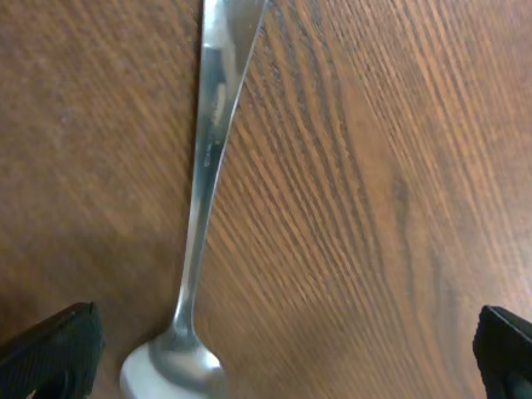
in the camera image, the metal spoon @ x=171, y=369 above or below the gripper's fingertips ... below
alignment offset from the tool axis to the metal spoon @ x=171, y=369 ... 4.7 cm left, 6.7 cm down
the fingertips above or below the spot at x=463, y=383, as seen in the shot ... above
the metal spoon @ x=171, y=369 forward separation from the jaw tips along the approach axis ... 4.2 cm
